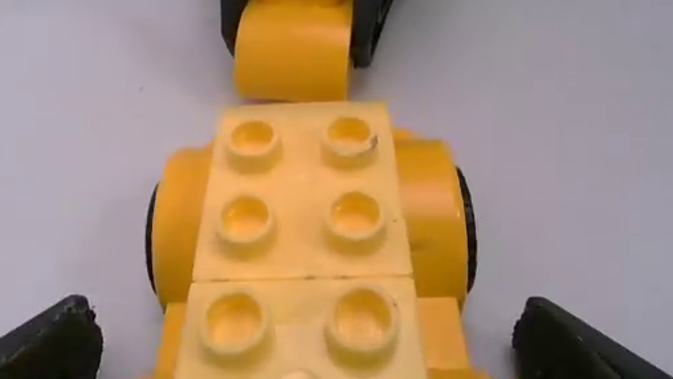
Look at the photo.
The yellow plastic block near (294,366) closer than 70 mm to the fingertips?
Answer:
yes
